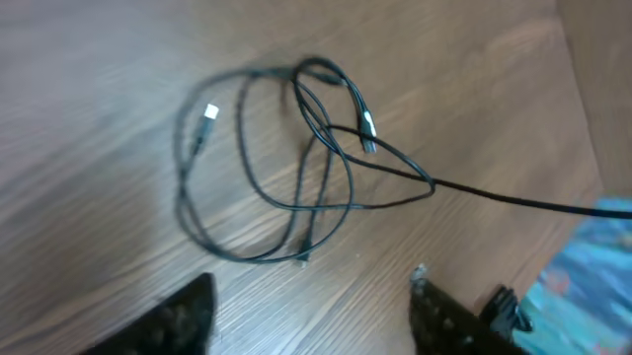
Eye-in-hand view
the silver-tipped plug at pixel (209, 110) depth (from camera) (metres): 0.314
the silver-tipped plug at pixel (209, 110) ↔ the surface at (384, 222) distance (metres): 0.253
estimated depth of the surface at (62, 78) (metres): 0.259
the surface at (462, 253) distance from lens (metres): 0.495
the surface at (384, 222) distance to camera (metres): 0.420
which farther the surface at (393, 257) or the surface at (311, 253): surface at (393, 257)
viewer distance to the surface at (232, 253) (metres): 0.327
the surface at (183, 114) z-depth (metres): 0.303
